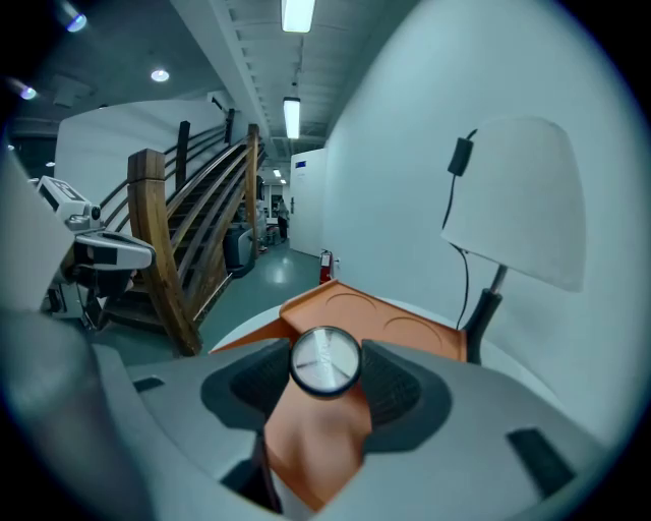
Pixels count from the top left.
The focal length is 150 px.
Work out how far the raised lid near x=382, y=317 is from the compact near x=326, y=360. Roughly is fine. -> That's roughly 0.16m.
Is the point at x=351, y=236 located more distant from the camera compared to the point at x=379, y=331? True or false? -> True.
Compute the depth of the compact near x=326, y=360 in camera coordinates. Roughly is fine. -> It's roughly 0.09m from the lens.
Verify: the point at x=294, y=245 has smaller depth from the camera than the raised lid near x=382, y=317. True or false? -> False.
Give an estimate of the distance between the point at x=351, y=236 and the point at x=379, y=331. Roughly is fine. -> approx 1.11m
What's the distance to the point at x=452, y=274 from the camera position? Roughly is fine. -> Depth: 0.38m.
